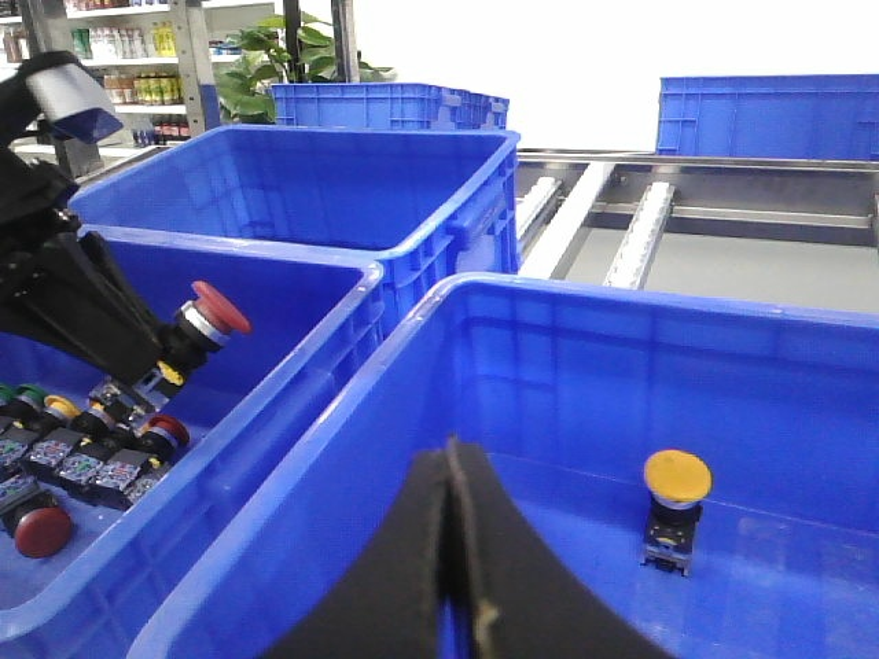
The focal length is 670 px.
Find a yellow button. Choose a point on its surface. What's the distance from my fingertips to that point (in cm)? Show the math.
Where the fingertips would meet: pixel (452, 499), depth ≈ 11.7 cm
Yellow button: pixel (676, 474), depth ≈ 40.4 cm
Ahead = object depth - fingertip depth = 40.4 - 11.7 = 28.7 cm
Right of the fingertips ≈ 14.0 cm
Down from the fingertips ≈ 6.3 cm
Straight-line distance = sqrt(ahead^2 + right^2 + down^2) = sqrt(28.7^2 + 14.0^2 + 6.3^2) = 32.5 cm
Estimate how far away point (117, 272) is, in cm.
35.4
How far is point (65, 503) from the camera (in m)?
0.549
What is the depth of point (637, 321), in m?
0.428
